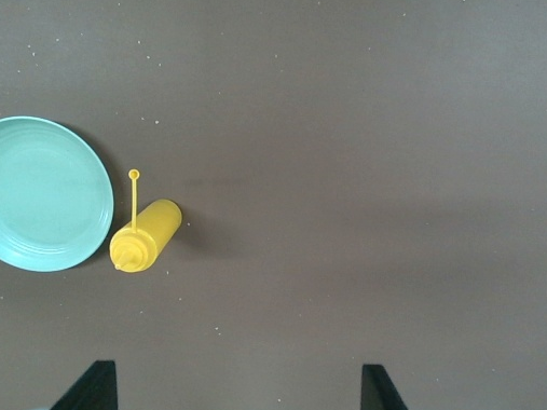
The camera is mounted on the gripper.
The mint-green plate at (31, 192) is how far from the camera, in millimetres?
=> Roughly 536 mm
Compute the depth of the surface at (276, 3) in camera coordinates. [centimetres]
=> Roughly 49.9 cm
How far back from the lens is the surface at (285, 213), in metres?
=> Roughly 0.553 m
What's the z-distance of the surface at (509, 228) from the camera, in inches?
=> Roughly 22.3 in
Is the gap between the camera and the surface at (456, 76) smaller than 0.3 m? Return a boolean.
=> False
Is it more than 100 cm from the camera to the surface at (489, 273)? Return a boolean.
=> False
